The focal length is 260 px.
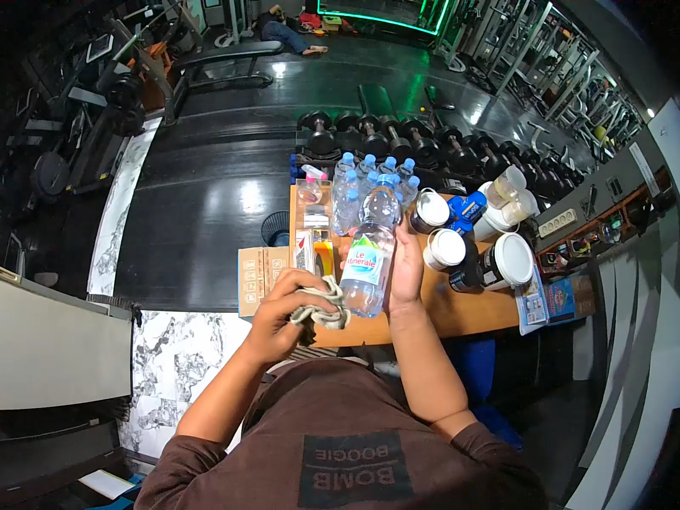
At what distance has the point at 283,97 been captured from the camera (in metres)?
2.33

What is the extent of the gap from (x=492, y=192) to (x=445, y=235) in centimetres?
24.9

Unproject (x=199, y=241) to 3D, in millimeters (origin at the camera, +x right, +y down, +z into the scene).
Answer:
(-940, -99, 1579)

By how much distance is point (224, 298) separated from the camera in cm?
148.5

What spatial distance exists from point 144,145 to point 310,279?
2628 mm

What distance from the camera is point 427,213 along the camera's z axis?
2.850 ft

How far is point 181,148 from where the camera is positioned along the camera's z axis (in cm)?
188.8

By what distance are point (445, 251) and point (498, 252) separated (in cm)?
20.7

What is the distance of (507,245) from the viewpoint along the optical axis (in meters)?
0.80

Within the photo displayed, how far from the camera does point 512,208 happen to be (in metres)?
0.79

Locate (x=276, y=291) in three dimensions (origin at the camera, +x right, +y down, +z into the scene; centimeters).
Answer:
(-8.1, 4.6, 32.3)

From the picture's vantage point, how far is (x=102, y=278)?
135.9cm

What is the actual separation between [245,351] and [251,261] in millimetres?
989

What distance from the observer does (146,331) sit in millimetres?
1352

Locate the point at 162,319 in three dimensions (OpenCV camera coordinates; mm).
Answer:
(-1165, 417, 1395)

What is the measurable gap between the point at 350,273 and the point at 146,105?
103.77 inches

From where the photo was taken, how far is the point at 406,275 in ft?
1.17

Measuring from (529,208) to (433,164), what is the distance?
0.46 meters
